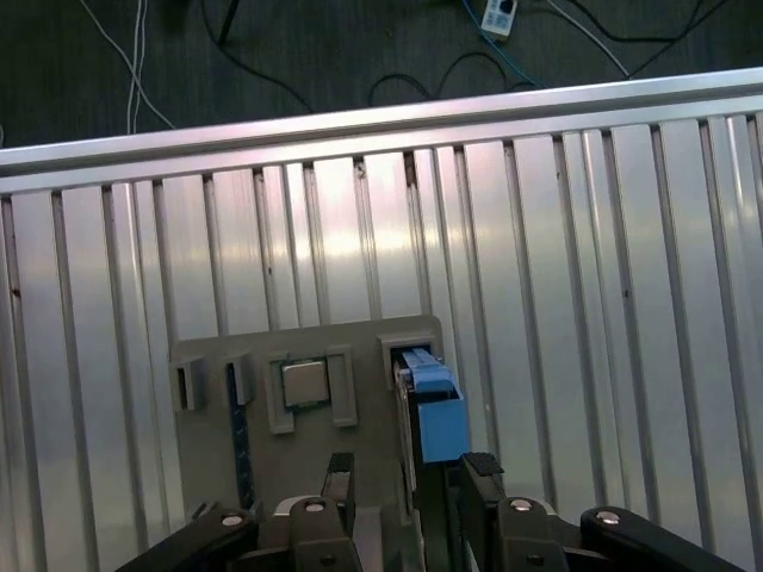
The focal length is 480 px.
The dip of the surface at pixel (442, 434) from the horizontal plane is 4 degrees.
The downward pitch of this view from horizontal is 87 degrees.
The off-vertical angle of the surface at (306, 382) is 79 degrees.
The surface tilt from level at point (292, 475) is 1 degree.
